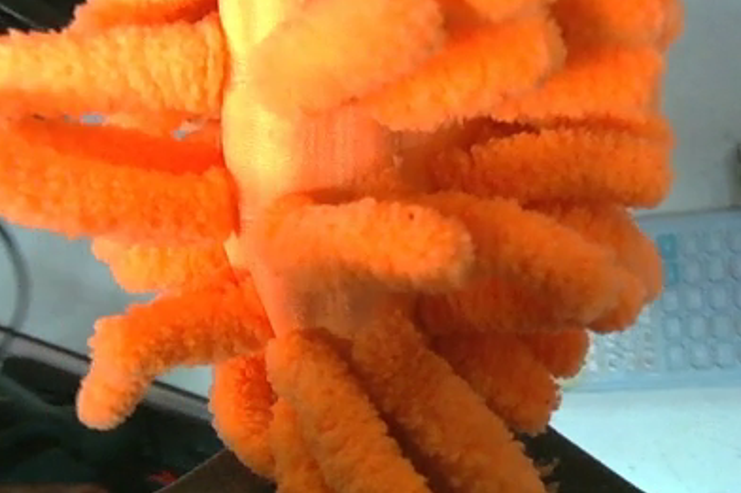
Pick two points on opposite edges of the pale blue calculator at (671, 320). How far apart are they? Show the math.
Actual size ≈ 8.0 cm
Edges: (666, 217), (675, 386)
Apparent size = √((675 − 666)² + (386 − 217)²) = 169 px
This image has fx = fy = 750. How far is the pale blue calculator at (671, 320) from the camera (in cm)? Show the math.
Distance = focal length × actual size / apparent size = 750 × 8.0 / 169 = 35.5 cm
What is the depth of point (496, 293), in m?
0.075
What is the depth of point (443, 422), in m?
0.073
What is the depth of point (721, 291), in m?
0.342
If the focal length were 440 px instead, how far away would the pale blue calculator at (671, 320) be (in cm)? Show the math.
Distance = focal length × actual size / apparent size = 440 × 8.0 / 169 = 20.8 cm
